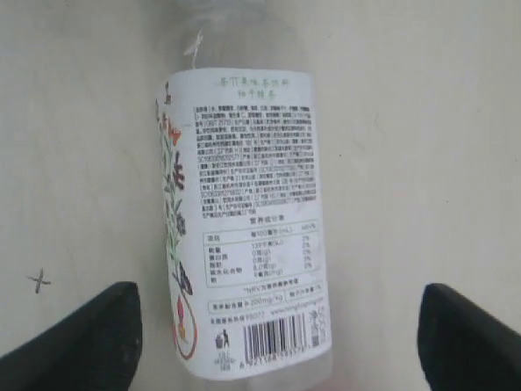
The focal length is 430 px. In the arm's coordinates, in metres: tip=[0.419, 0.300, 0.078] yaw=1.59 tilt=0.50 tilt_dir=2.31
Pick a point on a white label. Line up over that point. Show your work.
White label: pixel (250, 229)
Where the gripper would land: (238, 280)
Gap right in the image ≈ 0.003 m
Gap up in the image ≈ 0.018 m
Image right, in the arm's axes = (cos(yaw), sin(yaw)) = (cos(1.59), sin(1.59)) = (-0.019, 1.000)
Image up, in the arm's axes = (-sin(yaw), cos(yaw)) = (-1.000, -0.019)
Move = gap right * image right + gap up * image up = 0.003 * (-0.019, 1.000) + 0.018 * (-1.000, -0.019) = (-0.018, 0.003) m
Target = tip + move = (0.419, 0.300) + (-0.018, 0.003) = (0.401, 0.303) m
Distance to move = sqrt((-0.018)^2 + 0.003^2) = 0.018 m
Lined up before moving (within 0.02 m)? 0.018 < 0.02, so yes
